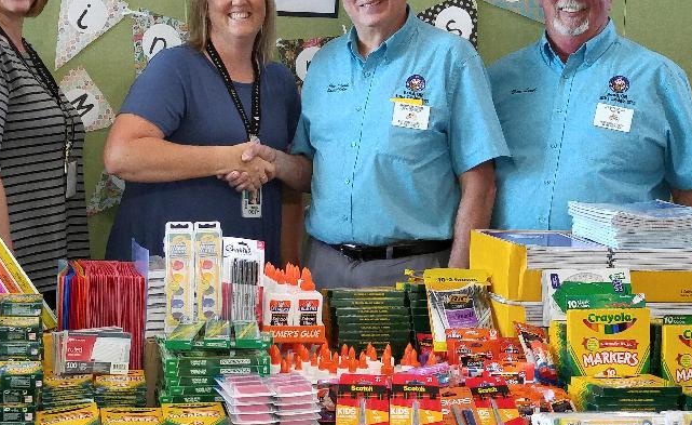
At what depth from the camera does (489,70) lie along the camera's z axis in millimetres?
3595

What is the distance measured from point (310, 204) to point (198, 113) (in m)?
0.69

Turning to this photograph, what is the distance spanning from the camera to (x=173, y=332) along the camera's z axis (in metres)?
2.21

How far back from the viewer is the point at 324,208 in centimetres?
332

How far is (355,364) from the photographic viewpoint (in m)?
2.32

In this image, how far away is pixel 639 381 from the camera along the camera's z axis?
85.0 inches

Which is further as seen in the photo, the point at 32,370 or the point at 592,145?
the point at 592,145

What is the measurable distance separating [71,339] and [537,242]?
129 centimetres

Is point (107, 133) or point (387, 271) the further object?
point (107, 133)

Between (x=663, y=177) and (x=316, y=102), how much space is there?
4.13 feet

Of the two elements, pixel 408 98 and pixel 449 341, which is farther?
pixel 408 98

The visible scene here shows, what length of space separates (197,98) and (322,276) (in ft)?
2.50

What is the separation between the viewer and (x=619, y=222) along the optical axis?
104 inches

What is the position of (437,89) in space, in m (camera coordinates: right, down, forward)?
(0.31, -0.42, 3.23)

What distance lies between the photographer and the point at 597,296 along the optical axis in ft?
7.77

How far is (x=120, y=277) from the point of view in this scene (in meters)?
2.31

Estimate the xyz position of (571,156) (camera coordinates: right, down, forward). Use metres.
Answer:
(0.77, -0.19, 3.29)

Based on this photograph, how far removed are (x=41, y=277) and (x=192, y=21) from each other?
1.04 metres

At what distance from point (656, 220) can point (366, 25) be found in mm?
1202

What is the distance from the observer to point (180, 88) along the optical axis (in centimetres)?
322

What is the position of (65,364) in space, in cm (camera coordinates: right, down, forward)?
(-63, 34, 209)

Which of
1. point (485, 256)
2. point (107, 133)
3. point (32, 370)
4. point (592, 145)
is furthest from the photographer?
point (107, 133)

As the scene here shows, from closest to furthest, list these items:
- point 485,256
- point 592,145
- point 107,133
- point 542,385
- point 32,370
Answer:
point 32,370 → point 542,385 → point 485,256 → point 592,145 → point 107,133
